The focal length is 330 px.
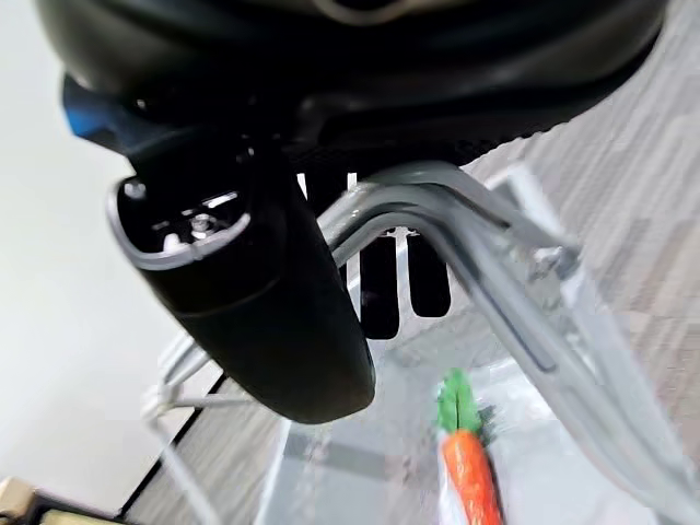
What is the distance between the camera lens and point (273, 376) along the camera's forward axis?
7.2cm

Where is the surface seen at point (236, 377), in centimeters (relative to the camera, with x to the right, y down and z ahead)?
(-2.4, 2.3, 7.1)

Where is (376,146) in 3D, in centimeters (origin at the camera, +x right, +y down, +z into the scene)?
(0.5, -2.4, 6.2)

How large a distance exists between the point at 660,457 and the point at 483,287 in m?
0.176

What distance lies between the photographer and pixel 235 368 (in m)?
0.068

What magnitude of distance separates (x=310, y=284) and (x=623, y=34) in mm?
65

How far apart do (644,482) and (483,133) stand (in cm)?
21.8

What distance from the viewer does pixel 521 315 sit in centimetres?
12.0

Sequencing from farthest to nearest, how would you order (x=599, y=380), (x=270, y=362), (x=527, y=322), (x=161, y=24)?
(x=599, y=380) → (x=527, y=322) → (x=270, y=362) → (x=161, y=24)

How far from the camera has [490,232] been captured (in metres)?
0.097

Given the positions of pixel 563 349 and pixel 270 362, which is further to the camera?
pixel 563 349

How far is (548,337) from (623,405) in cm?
13.8

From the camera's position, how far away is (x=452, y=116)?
5.6 cm

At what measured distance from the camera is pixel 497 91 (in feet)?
0.175

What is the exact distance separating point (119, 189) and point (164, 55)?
0.025m

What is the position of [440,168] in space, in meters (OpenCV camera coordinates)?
(0.023, -0.026, 0.081)

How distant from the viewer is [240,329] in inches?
2.36

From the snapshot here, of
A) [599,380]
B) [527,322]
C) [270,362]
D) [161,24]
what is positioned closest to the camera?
[161,24]

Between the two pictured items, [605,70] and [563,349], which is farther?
[563,349]

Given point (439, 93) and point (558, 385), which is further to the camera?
point (558, 385)

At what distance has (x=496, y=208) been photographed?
0.335 ft

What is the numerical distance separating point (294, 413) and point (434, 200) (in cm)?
6.6

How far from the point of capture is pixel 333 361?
7.3cm
